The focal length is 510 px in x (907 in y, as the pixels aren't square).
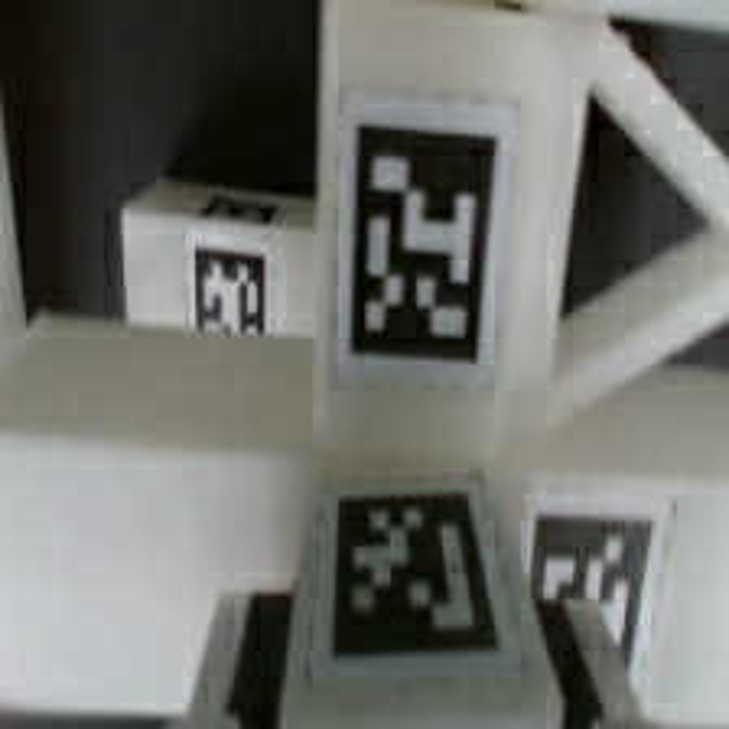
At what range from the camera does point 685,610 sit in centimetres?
9.0

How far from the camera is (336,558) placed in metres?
0.067

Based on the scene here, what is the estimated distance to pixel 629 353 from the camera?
0.290 feet

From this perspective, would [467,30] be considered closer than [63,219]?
Yes

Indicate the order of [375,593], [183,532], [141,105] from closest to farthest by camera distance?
[375,593], [183,532], [141,105]

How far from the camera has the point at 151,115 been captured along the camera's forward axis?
0.168 metres

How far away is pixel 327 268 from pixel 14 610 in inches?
2.56

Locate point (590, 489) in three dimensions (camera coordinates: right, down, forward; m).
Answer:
(0.037, 0.012, 0.085)

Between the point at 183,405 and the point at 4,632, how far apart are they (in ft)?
0.126

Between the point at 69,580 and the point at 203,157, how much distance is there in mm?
101

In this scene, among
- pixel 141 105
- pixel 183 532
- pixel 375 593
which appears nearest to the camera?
pixel 375 593

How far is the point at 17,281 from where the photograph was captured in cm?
17.7

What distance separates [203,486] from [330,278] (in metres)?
0.029

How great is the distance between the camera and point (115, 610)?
3.50 inches

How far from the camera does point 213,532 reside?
0.281 feet

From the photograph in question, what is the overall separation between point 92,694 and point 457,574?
2.73 inches

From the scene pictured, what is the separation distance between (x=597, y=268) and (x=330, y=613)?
0.491 ft

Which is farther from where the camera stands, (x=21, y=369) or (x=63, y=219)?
(x=63, y=219)

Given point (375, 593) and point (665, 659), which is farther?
point (665, 659)

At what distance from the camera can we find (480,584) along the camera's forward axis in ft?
0.212

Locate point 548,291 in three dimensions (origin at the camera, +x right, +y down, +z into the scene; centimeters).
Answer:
(2.9, -0.6, 8.4)

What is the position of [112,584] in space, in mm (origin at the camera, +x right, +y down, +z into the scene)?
(-44, 22, 88)

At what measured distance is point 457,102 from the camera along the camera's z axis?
0.071 meters
